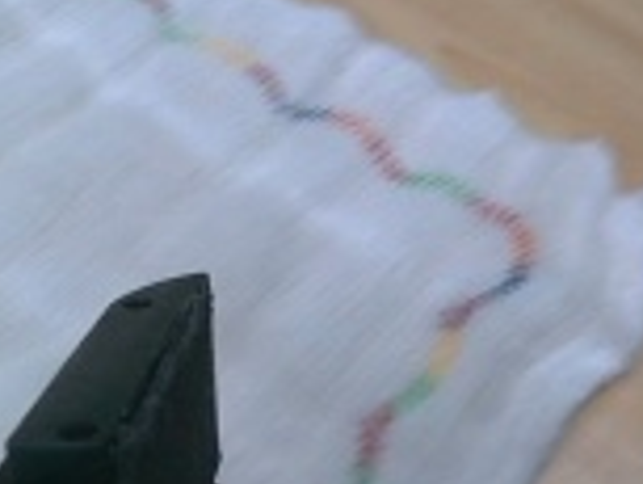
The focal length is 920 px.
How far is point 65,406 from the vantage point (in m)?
0.07

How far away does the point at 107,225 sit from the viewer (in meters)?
0.19

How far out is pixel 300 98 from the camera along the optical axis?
0.21 metres

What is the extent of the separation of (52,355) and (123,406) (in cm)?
10.4

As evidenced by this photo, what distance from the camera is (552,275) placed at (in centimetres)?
19.4

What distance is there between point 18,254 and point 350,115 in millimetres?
78

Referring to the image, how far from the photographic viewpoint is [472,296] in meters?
0.19

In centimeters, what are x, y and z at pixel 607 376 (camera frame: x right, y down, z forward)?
(5.9, 2.8, 18.3)

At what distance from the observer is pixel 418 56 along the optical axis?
223mm

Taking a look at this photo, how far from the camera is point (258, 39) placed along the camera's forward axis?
219 millimetres

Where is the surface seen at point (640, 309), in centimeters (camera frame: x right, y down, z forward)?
(6.9, 1.4, 19.2)

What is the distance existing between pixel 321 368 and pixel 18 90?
0.09 metres

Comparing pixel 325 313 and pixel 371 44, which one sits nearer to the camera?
pixel 325 313

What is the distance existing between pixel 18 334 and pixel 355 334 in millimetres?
63

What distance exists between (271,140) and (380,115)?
0.03 meters

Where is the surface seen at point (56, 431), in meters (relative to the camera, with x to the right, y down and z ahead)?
(-0.020, 0.015, 0.071)

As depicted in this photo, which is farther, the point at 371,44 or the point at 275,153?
the point at 371,44

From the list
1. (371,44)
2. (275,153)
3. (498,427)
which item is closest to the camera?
(498,427)

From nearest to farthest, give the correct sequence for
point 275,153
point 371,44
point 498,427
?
1. point 498,427
2. point 275,153
3. point 371,44

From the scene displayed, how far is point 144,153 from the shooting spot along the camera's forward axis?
0.20 meters

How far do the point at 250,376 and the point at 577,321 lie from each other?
0.227ft

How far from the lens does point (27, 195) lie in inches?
7.45
